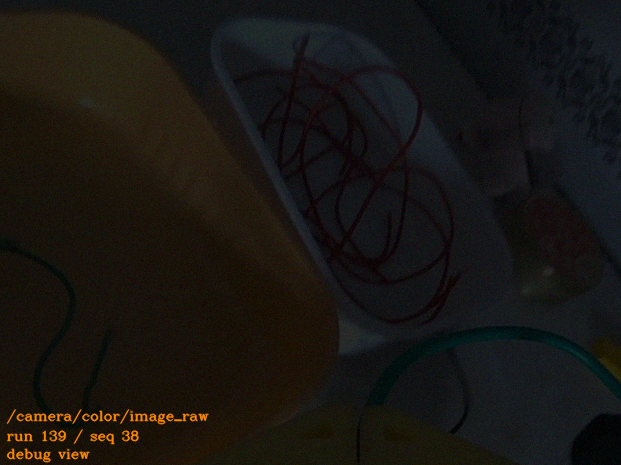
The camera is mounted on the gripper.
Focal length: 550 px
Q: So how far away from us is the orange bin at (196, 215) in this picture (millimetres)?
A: ~334 mm
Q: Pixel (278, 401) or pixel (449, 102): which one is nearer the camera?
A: pixel (278, 401)
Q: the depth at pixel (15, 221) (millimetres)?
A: ~295 mm
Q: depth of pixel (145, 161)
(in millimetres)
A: ~348 mm
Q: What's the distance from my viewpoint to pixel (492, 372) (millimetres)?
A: ~399 mm
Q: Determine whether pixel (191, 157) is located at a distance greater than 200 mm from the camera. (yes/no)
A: yes
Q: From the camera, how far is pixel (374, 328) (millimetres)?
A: ~290 mm
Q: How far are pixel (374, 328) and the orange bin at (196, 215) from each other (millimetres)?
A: ~126 mm
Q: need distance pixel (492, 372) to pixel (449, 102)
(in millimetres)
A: ~305 mm
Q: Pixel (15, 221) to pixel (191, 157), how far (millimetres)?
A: ~96 mm
